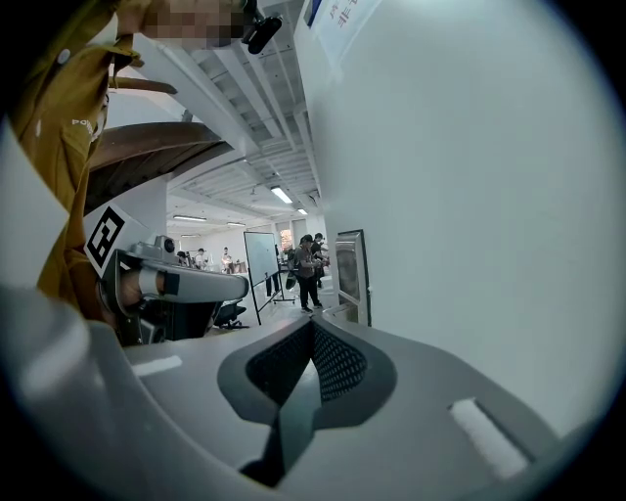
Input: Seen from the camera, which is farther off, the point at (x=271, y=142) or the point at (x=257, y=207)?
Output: the point at (x=257, y=207)
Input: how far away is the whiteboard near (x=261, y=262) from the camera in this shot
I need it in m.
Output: 2.49 m
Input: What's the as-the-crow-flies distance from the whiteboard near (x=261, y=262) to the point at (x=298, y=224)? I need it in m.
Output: 1.54 m
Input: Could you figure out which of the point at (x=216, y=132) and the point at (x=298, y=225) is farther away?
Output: the point at (x=298, y=225)
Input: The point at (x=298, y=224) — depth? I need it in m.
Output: 3.66 m
